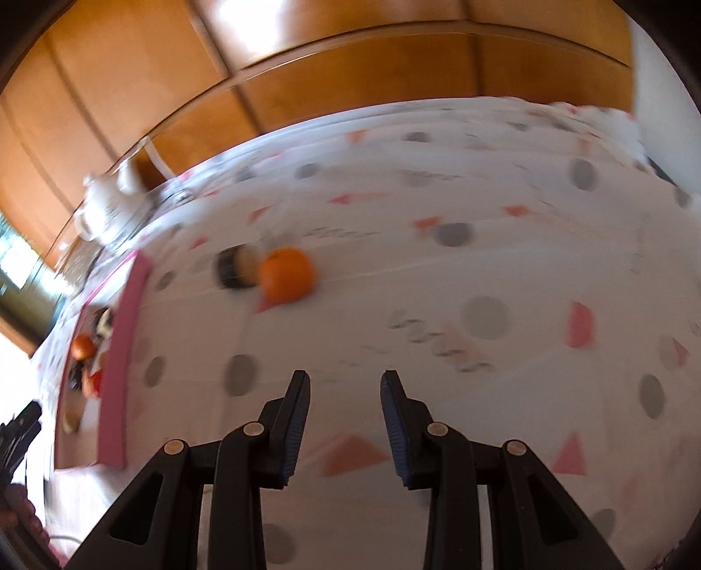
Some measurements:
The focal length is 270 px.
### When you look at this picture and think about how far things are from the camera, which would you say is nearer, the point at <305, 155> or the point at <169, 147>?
The point at <305, 155>.

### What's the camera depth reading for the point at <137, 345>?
22.3cm.

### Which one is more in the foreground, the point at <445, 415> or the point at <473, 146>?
The point at <445, 415>.

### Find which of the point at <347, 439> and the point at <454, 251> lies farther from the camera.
The point at <454, 251>.

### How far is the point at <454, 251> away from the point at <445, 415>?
11.4cm.

